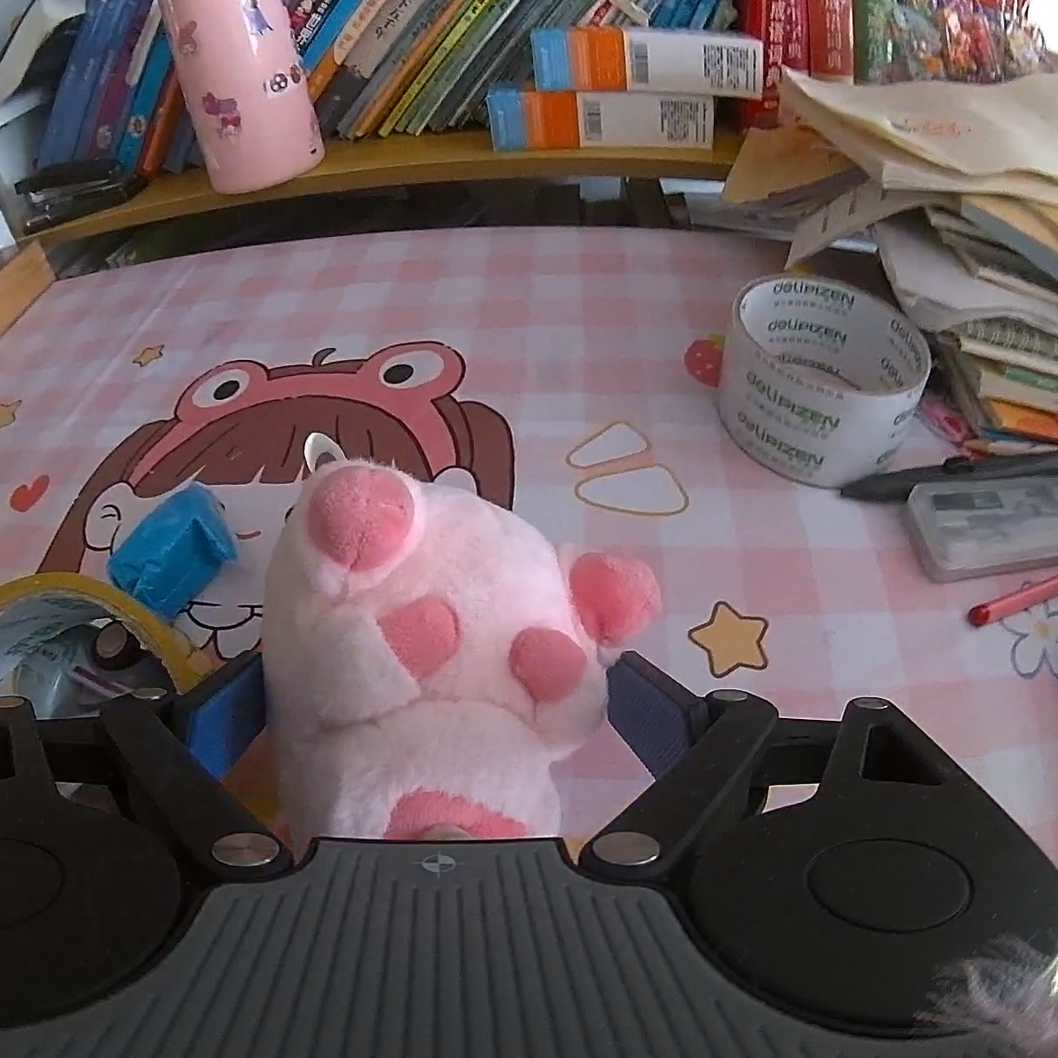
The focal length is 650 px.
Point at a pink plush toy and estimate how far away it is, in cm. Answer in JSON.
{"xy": [437, 652], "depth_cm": 10.6}
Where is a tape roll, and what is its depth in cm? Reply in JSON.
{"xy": [813, 343], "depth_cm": 23.5}
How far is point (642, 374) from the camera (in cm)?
25.7
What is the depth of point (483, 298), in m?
0.315
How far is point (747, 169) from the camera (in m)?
0.303
